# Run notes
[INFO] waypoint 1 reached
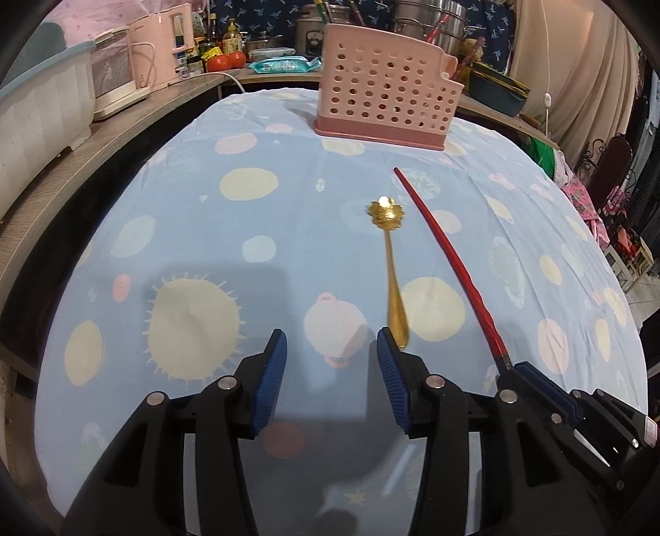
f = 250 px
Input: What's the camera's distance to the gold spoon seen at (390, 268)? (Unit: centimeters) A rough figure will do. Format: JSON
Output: {"value_cm": 17}
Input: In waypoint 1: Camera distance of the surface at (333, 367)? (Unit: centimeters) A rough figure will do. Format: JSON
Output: {"value_cm": 12}
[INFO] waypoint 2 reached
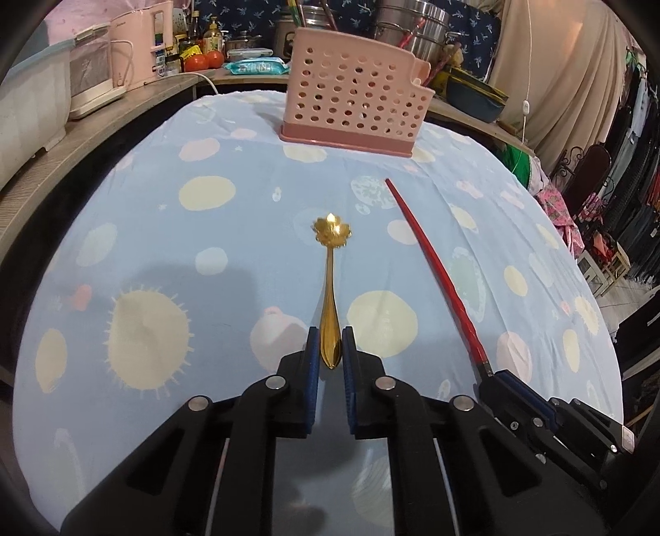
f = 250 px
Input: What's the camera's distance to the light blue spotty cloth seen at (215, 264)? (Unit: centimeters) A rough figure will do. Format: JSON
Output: {"value_cm": 16}
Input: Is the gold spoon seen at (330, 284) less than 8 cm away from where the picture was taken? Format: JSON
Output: {"value": false}
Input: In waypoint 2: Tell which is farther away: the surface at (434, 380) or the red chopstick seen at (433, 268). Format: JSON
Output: {"value": "red chopstick seen at (433, 268)"}
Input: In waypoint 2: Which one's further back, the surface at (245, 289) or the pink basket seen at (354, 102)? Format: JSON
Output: {"value": "pink basket seen at (354, 102)"}
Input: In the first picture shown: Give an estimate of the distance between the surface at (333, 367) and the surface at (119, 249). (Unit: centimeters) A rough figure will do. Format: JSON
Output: {"value_cm": 19}
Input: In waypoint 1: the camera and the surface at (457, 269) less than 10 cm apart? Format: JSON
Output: {"value": false}
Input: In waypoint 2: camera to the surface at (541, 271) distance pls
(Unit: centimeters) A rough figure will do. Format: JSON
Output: {"value_cm": 22}
